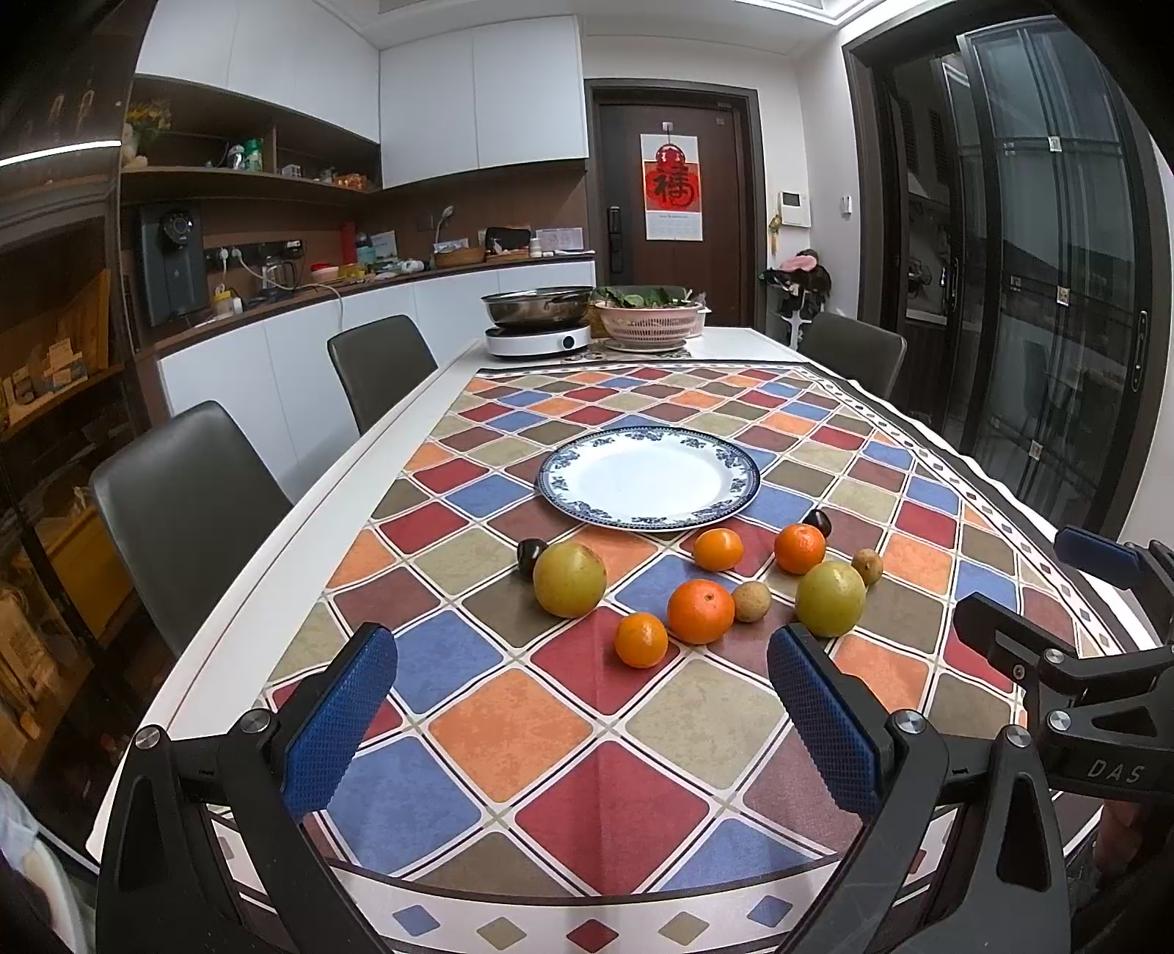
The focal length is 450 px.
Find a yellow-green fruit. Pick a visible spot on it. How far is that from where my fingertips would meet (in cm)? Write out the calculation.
Where the fingertips would meet: pixel (581, 616), depth ≈ 13.1 cm
Yellow-green fruit: pixel (569, 571), depth ≈ 27.7 cm
Ahead = object depth - fingertip depth = 27.7 - 13.1 = 14.6 cm
Right of the fingertips ≈ -0.8 cm
Down from the fingertips ≈ 1.0 cm
Distance = sqrt(ahead^2 + right^2 + down^2) = sqrt(14.6^2 + (-0.8)^2 + 1.0^2) = 14.7 cm
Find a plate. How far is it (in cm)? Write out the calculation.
Pixel: (625, 478)
Opposite edges: (539, 473), (759, 483)
Size in pixels = sqrt((759 - 539)^2 + (483 - 473)^2) = 220 px
Physical size ≈ 21.8 cm
Distance from the camera = focal length * physical size / size in pixels = 450 * 21.8 / 220 = 44.6 cm
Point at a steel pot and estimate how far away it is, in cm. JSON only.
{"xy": [536, 310], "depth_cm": 91.6}
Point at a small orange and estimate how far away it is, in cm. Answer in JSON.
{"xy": [698, 604], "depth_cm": 25.4}
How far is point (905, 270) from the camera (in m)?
1.51
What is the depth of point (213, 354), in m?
0.74
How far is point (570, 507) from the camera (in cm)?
39.3
